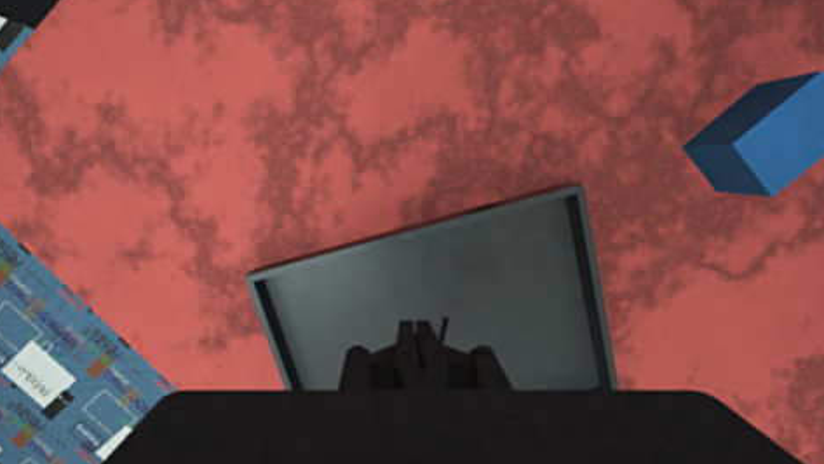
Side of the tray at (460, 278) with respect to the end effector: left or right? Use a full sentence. Relative to the gripper, the tray at (460, 278) is on the right.
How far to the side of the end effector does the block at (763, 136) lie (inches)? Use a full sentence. For the fingers to line up with the block at (763, 136), the hand should shift 7.0 in to the right.
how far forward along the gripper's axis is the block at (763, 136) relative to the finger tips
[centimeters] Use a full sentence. The forward distance from the fingertips along the gripper's axis to the block at (763, 136) is 6.6 cm.
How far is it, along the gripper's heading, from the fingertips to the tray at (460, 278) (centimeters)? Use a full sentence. Only counting the approach direction, the tray at (460, 278) is forward of the fingertip plane by 9.9 cm.
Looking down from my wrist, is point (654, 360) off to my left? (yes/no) no
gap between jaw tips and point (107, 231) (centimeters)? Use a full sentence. Point (107, 231) is located 21.9 cm from the end effector's fingertips.
